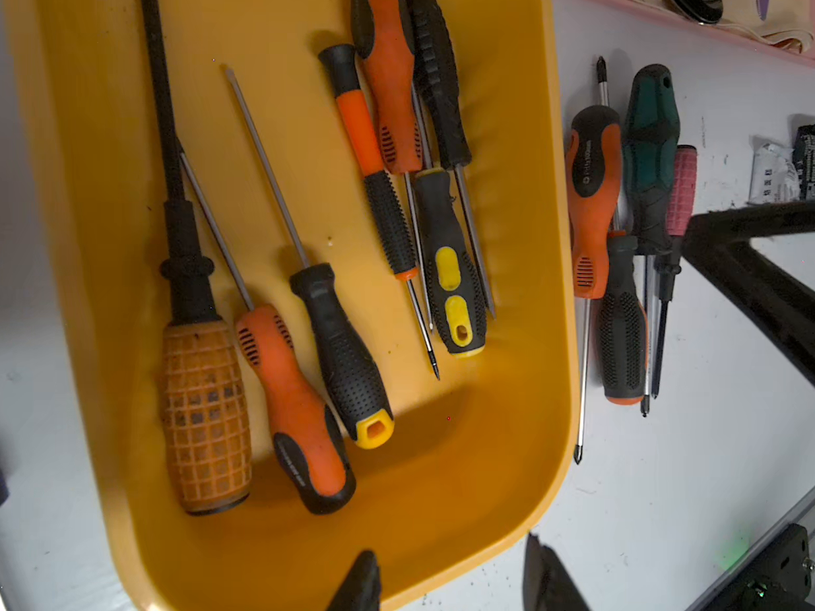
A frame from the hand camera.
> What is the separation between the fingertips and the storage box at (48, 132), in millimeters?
129
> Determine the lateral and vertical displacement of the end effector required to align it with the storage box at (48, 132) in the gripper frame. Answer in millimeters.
left 93, up 77
